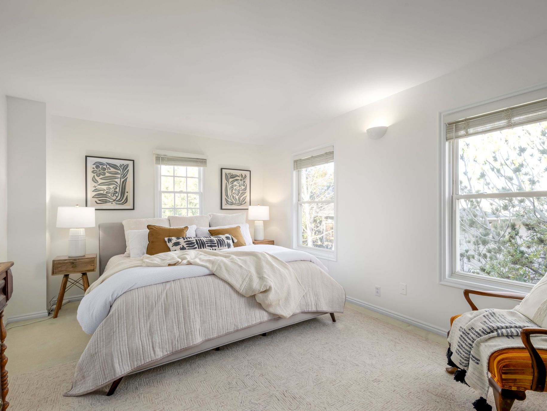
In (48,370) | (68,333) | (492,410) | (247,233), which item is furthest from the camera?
(247,233)

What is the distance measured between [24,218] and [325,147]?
3.71 metres

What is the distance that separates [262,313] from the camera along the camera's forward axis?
2431mm

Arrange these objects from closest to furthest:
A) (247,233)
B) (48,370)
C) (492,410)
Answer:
1. (492,410)
2. (48,370)
3. (247,233)

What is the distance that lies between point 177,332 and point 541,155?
306 cm

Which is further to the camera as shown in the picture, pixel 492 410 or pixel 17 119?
pixel 17 119

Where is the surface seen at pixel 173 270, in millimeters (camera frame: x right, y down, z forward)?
(-793, 517, 2248)

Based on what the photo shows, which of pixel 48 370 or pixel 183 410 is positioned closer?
pixel 183 410

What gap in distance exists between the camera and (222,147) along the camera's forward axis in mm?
4889

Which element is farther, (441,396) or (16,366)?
(16,366)

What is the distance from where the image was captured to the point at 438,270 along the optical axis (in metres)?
2.70

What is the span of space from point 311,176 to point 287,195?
534 mm

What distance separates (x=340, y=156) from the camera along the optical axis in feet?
12.3

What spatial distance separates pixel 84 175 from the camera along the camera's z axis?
12.3ft

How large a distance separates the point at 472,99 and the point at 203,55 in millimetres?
2331

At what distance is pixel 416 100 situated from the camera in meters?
2.90

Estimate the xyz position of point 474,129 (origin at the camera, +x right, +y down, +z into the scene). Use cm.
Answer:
(179, -67, 253)

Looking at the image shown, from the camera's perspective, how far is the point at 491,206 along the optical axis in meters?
2.47

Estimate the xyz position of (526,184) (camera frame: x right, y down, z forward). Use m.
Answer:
(2.02, -0.17, 2.26)

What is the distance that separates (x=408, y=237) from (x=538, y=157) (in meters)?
1.22

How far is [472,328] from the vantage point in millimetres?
1708

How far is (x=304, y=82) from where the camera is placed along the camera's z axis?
2807 mm

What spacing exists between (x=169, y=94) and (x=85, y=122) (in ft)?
5.13
